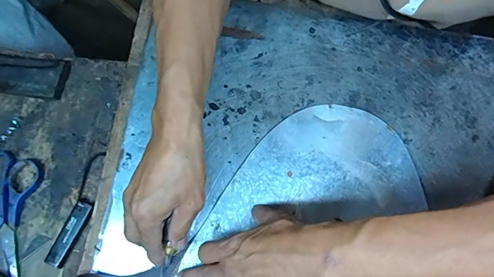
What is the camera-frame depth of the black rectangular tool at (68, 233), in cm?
42.0
